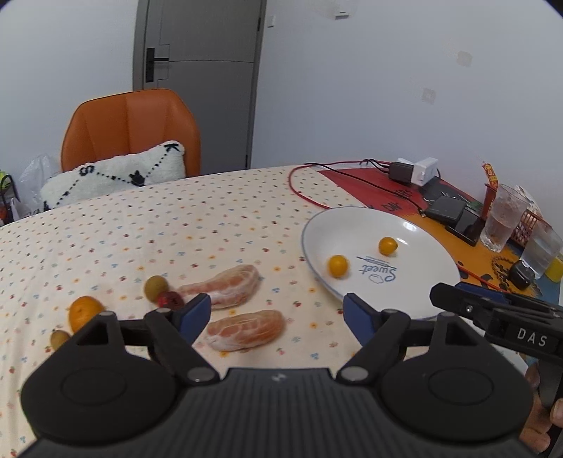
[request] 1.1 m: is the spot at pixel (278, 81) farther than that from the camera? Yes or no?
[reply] yes
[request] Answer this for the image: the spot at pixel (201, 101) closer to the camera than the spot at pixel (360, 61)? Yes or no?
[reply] no
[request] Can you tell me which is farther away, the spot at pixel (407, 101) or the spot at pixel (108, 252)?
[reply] The spot at pixel (407, 101) sits farther back.
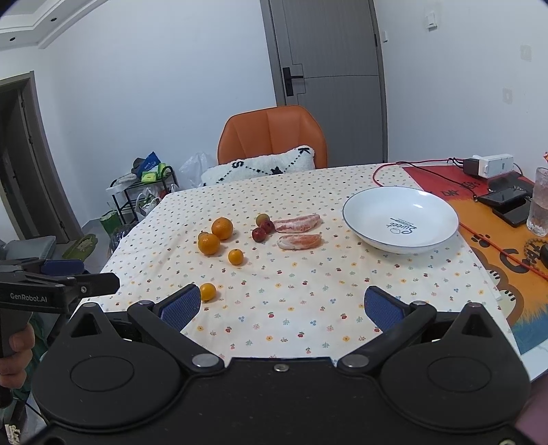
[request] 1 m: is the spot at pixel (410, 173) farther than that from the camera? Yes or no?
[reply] no
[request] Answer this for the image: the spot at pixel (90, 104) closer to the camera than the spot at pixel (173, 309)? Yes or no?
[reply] no
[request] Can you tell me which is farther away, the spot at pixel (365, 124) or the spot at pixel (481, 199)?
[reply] The spot at pixel (365, 124) sits farther back.
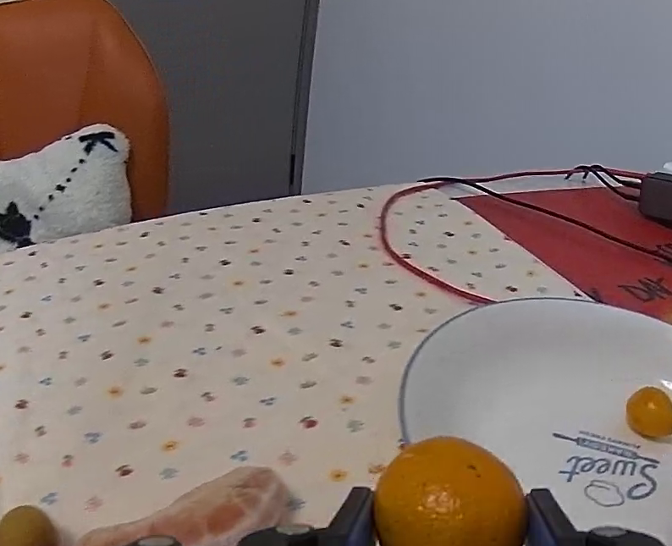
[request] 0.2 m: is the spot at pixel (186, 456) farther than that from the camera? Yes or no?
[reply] yes
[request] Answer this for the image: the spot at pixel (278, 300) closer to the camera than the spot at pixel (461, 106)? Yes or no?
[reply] yes
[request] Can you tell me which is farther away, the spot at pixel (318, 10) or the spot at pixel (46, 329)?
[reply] The spot at pixel (318, 10) sits farther back.
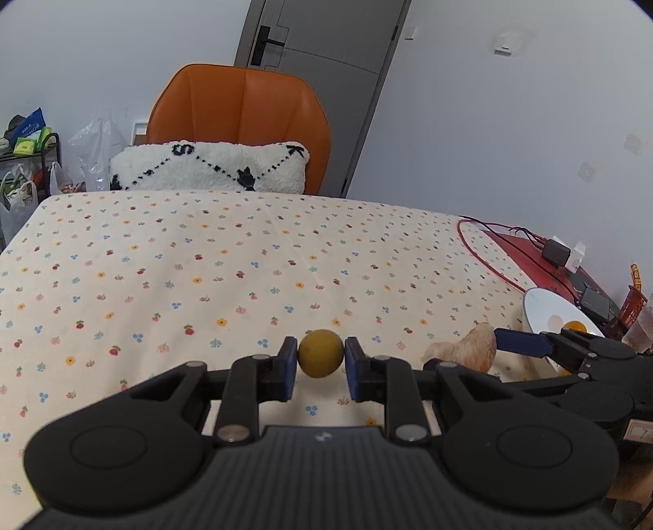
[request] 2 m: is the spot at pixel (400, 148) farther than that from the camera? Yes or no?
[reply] no
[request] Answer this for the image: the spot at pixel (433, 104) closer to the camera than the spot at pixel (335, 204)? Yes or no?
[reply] no
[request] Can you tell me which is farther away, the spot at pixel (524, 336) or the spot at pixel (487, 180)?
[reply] The spot at pixel (487, 180) sits farther back.
